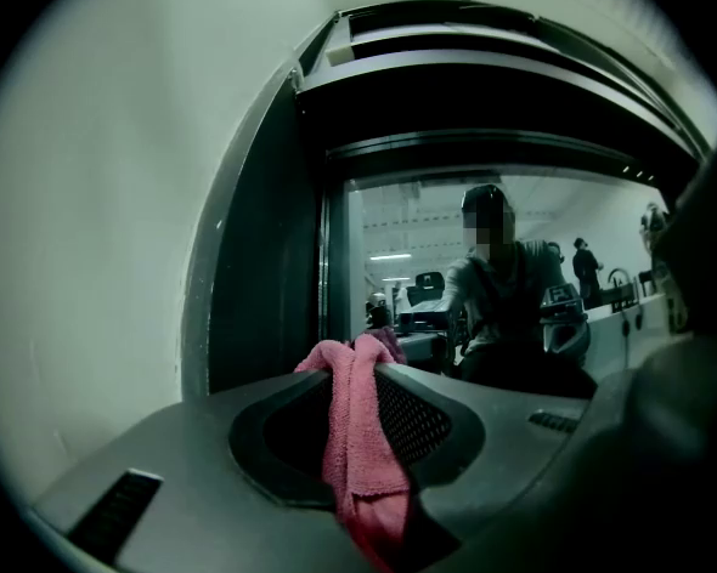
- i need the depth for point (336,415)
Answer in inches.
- 3.5 inches
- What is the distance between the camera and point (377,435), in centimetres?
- 8.4 centimetres
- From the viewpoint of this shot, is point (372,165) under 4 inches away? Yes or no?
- no
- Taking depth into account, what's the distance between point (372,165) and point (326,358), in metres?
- 0.232 metres
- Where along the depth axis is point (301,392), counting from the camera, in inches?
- 2.7 inches
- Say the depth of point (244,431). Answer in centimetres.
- 3.8 centimetres
